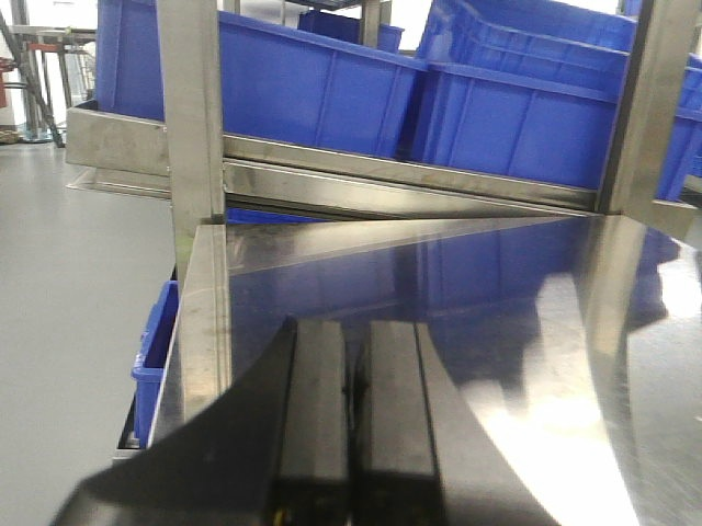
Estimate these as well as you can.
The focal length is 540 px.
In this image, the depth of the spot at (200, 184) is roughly 26 inches.
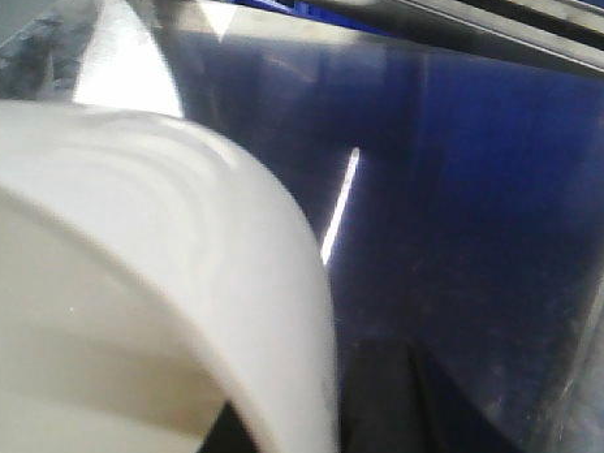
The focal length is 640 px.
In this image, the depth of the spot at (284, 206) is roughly 5 inches.
